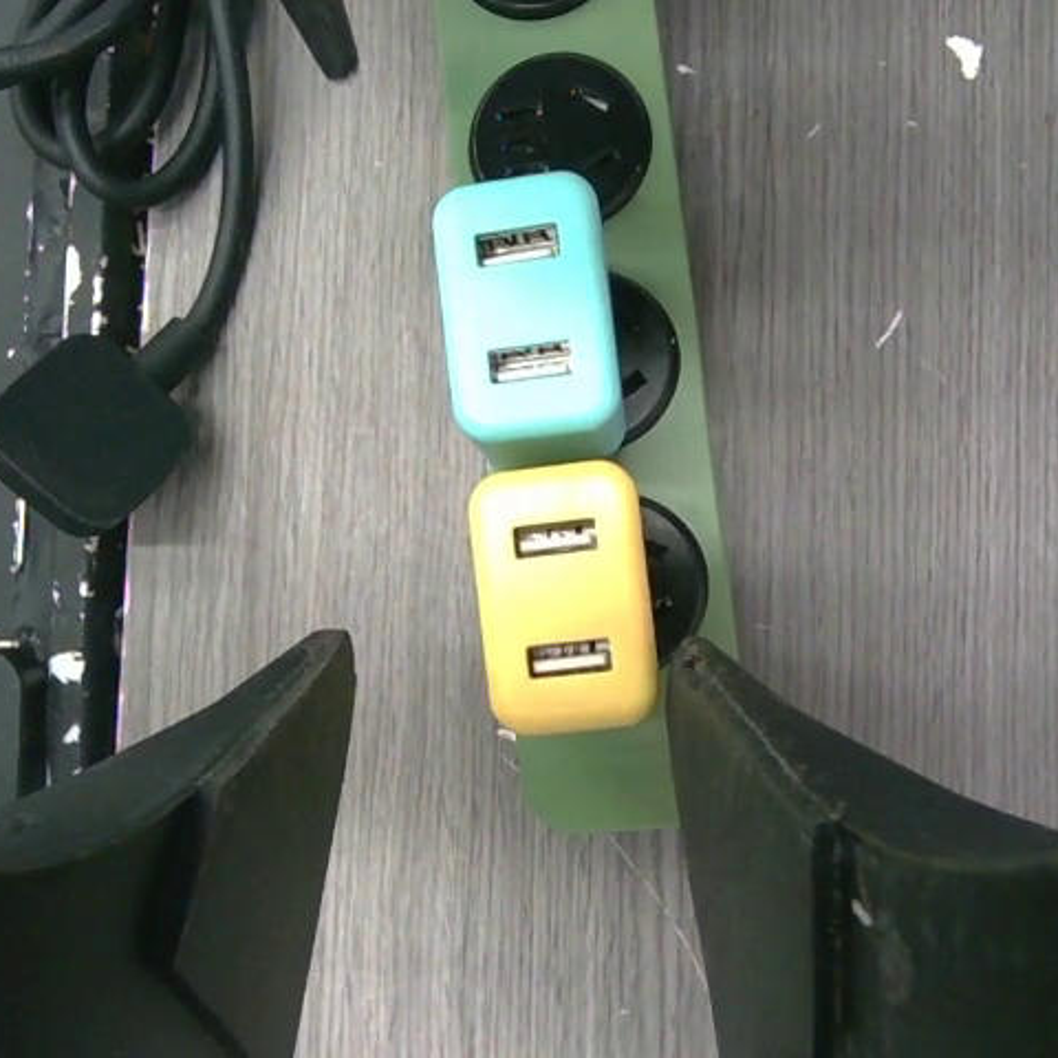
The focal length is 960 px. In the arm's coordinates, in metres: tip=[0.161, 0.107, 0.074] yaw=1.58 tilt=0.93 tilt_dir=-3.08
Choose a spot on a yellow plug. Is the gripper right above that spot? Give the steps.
Yellow plug: pixel (556, 523)
Where the gripper would land: (502, 656)
Gap right in the picture ~ 0.009 m
Gap up in the picture ~ 0.020 m
Picture right, in the arm's axes = (cos(yaw), sin(yaw)) = (cos(1.58), sin(1.58)) = (-0.009, 1.000)
Picture up, in the arm's axes = (-sin(yaw), cos(yaw)) = (-1.000, -0.009)
Move = gap right * picture right + gap up * picture up = 0.009 * (-0.009, 1.000) + 0.020 * (-1.000, -0.009) = (-0.020, 0.009) m
New position = tip + move = (0.161, 0.107) + (-0.020, 0.009) = (0.141, 0.116) m
Length of the move = sqrt((-0.020)**2 + 0.009**2) = 0.022 m
Lined up (within 0.02 m)? 0.022 >= 0.02, so no
